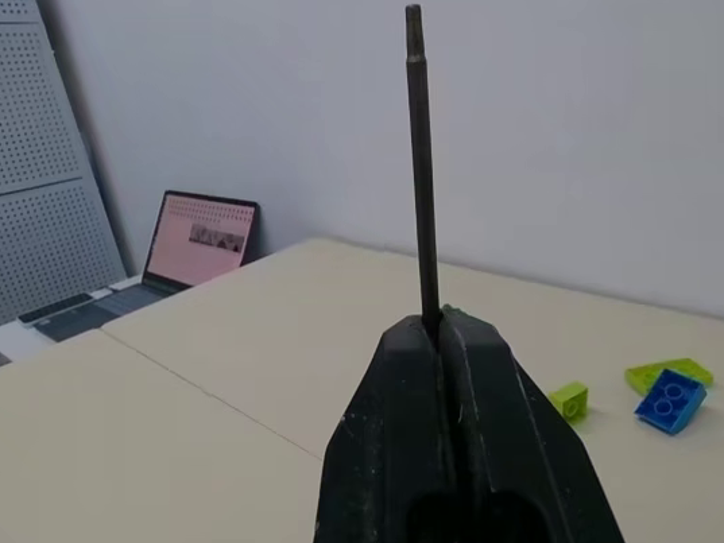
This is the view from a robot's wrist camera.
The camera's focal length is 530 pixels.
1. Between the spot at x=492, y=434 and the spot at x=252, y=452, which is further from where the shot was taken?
the spot at x=252, y=452
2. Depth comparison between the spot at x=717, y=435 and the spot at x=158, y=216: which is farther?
the spot at x=158, y=216
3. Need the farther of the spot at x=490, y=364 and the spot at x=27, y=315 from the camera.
the spot at x=27, y=315
